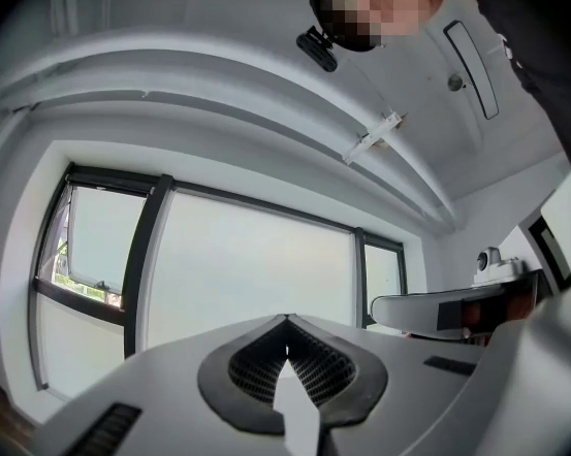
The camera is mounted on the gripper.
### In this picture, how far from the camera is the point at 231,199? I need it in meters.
1.018 m.

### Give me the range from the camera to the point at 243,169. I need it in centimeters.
80.7 cm, roughly.

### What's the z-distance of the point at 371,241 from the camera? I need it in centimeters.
Approximately 147.6 cm.

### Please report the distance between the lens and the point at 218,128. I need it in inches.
The point at 218,128 sits about 31.3 in away.

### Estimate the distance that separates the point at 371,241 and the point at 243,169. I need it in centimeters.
It comes to 136.7 cm.

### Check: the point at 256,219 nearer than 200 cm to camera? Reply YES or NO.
YES

